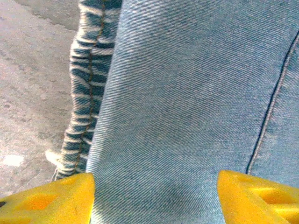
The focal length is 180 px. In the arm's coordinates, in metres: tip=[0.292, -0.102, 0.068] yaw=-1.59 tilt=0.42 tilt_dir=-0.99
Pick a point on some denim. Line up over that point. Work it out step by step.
Denim: pixel (187, 93)
Where the gripper would land: (142, 162)
Offset right in the image ≈ 0.028 m
Offset up in the image ≈ 0.042 m
Image right, in the arm's axes = (cos(yaw), sin(yaw)) = (cos(-1.59), sin(-1.59)) = (-0.019, -1.000)
Image up, in the arm's axes = (-sin(yaw), cos(yaw)) = (1.000, -0.019)
Move = offset right × image right + offset up × image up = 0.028 × (-0.019, -1.000) + 0.042 × (1.000, -0.019) = (0.041, -0.029) m
New position = tip + move = (0.292, -0.102) + (0.041, -0.029) = (0.333, -0.131) m
Distance to move = √(0.041² + (-0.029)²) = 0.050 m
Lined up before moving (within 0.02 m)? 0.050 ≥ 0.02, so no
